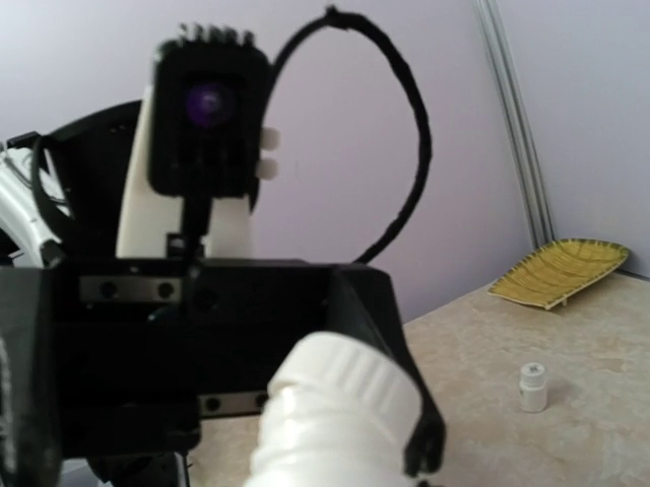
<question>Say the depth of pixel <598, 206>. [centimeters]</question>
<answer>81</answer>
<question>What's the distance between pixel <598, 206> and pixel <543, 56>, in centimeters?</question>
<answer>27</answer>
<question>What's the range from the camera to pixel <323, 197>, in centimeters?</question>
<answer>82</answer>
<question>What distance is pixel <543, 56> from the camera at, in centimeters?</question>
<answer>79</answer>
